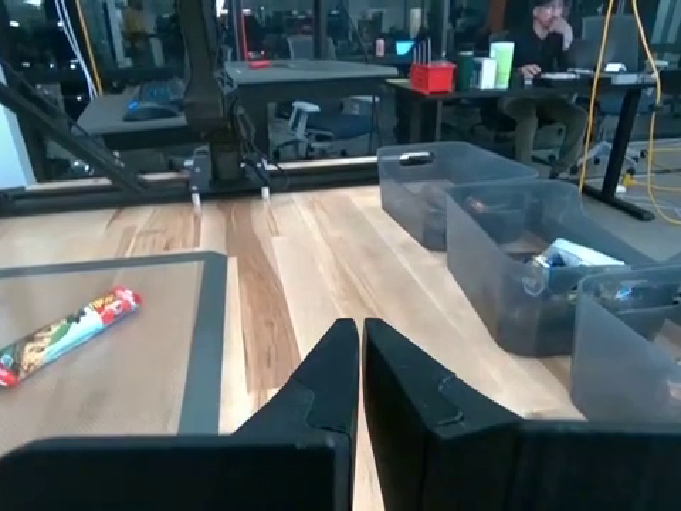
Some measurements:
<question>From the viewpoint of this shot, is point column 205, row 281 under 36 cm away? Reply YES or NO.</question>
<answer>NO</answer>
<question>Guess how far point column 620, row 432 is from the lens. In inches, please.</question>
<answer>1.4 in</answer>
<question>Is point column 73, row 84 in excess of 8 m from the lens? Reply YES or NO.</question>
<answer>NO</answer>
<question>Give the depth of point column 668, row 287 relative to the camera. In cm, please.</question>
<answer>35.0 cm</answer>
